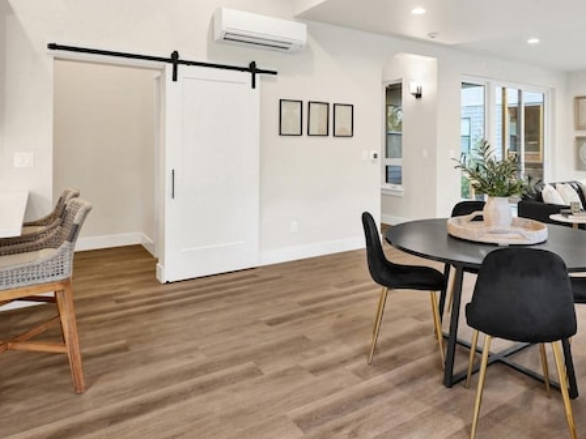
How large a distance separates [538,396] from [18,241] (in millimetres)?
3118

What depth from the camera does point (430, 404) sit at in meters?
2.20

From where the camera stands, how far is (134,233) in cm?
622

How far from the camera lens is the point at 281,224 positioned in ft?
16.7

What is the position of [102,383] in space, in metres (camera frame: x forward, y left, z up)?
(2.57, 0.97, -0.85)

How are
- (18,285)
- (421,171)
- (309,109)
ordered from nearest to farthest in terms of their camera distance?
(18,285), (309,109), (421,171)

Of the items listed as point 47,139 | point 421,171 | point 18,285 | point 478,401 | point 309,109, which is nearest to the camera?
point 478,401

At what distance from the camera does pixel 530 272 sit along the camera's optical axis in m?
1.75

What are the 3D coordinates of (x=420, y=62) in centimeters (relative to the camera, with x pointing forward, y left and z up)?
(662, -187, 231)

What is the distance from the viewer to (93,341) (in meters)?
3.12

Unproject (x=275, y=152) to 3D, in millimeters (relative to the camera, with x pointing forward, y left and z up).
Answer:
(4943, 175, 711)

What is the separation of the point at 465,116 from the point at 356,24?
9.57 feet

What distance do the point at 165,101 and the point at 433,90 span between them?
12.6 ft

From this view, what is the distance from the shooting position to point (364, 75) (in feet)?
17.7

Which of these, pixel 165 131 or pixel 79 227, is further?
pixel 165 131

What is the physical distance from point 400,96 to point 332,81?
7.73 feet

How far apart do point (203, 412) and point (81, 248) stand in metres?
4.29

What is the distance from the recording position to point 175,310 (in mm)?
3681

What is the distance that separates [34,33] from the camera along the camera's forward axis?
3.75 metres

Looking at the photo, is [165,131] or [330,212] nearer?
[165,131]

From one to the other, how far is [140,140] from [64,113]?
88 cm

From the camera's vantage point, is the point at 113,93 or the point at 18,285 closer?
the point at 18,285

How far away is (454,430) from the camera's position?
6.53 ft
